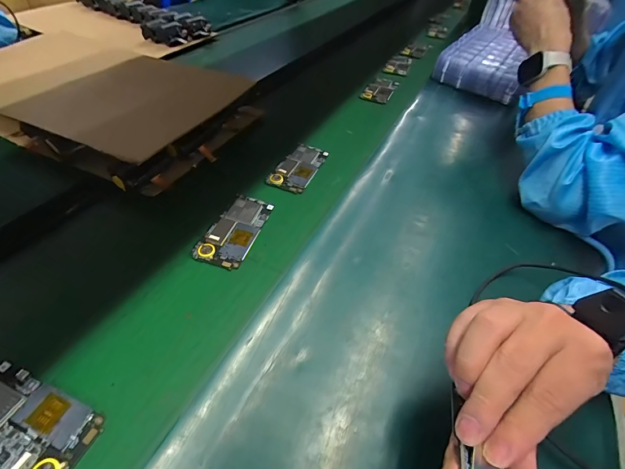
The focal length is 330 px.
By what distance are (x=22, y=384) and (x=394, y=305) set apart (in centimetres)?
36.7

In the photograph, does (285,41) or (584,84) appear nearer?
(584,84)

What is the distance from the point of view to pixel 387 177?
0.534 m

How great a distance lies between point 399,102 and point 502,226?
0.379 m

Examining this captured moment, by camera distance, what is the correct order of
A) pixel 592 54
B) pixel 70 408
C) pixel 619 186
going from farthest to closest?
pixel 592 54 > pixel 619 186 > pixel 70 408

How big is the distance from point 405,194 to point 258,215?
0.229 meters

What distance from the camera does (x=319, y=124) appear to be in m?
0.736

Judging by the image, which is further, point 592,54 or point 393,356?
point 592,54

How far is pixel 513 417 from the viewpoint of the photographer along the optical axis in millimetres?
189

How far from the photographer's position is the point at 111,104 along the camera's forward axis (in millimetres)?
558

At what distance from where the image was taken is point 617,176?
41.3 centimetres

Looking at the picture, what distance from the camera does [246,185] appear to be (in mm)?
793

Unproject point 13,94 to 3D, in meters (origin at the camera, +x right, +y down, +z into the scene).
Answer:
(-0.486, -0.227, 0.534)

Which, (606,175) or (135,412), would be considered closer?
(135,412)

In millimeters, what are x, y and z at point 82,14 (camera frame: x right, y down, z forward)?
(-688, -660, 983)

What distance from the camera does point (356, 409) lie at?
0.303 meters

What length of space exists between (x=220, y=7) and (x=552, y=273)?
4.275ft

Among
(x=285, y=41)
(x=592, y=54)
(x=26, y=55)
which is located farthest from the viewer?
(x=285, y=41)

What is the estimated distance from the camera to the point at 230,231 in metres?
0.436

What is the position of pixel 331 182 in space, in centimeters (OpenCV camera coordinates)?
(3.1, -8.4, 53.1)

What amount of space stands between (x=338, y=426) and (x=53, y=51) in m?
0.869

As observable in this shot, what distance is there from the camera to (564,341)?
0.202 m

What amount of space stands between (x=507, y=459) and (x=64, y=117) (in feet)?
2.248
